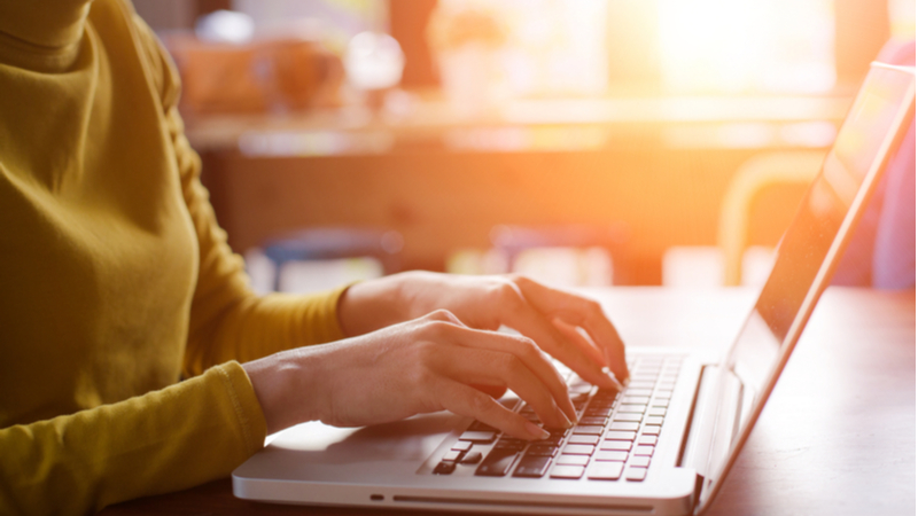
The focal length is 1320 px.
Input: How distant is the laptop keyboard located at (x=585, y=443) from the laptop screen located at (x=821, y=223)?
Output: Approx. 17.6 cm.
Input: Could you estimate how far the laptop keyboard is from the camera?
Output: Approx. 65.4 cm.
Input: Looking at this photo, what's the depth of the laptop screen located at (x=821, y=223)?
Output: Approx. 70.0 cm.
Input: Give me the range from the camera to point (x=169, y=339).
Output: Approx. 86.5 cm.
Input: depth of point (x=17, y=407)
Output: Approx. 73.4 cm.
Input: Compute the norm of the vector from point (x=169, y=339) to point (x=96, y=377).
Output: Approx. 8.8 cm.
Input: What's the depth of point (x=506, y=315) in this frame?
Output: Approx. 80.7 cm.
